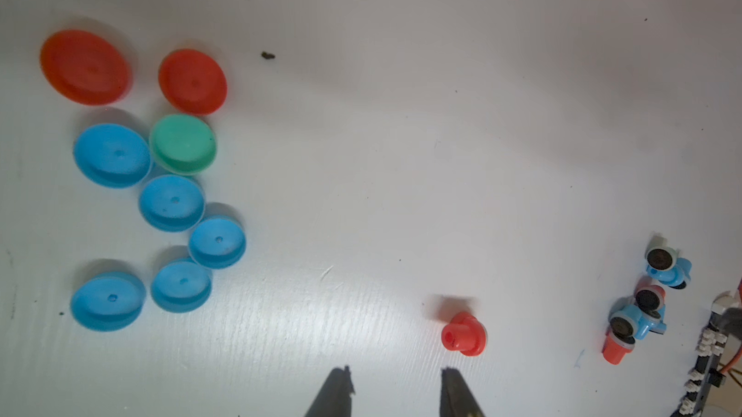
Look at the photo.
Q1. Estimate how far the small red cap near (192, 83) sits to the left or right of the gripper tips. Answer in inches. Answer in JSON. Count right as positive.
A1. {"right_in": -3.7}

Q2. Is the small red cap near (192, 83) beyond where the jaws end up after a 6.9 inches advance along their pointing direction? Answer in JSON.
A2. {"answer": false}

